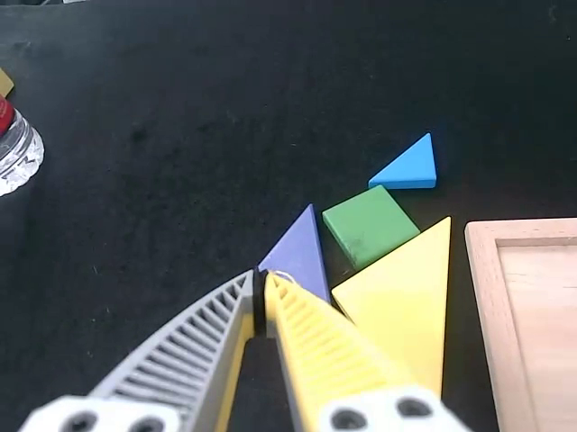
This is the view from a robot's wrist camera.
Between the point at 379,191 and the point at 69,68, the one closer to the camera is the point at 379,191.
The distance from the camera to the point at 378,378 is 8 centimeters.
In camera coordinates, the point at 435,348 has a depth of 16 centimeters.
